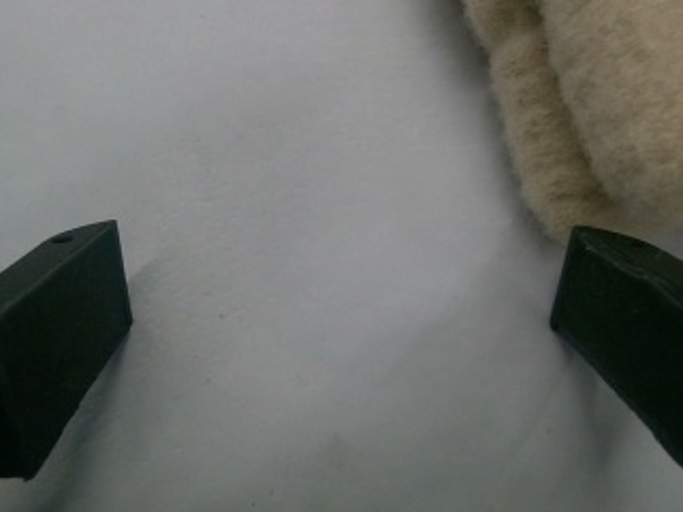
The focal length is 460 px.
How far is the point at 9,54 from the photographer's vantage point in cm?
12.1

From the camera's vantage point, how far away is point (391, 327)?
3.92 inches

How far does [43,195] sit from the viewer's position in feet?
0.345

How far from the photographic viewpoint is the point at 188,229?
0.344 ft

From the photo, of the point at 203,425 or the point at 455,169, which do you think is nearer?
the point at 203,425

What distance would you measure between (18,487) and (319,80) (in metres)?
0.114

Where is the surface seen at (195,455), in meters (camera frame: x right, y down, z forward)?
(-0.028, 0.038, 0.086)

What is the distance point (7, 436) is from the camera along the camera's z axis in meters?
0.058

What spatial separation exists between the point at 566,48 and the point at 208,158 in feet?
0.267

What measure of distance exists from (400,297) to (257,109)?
0.061 metres

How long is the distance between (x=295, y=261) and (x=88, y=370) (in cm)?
4.7

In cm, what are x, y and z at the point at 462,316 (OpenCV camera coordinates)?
(2.6, 1.3, 10.2)

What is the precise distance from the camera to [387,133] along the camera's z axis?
120 millimetres

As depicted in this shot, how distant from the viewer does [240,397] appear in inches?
3.59

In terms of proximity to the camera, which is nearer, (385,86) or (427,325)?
(427,325)

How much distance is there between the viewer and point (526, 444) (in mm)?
92
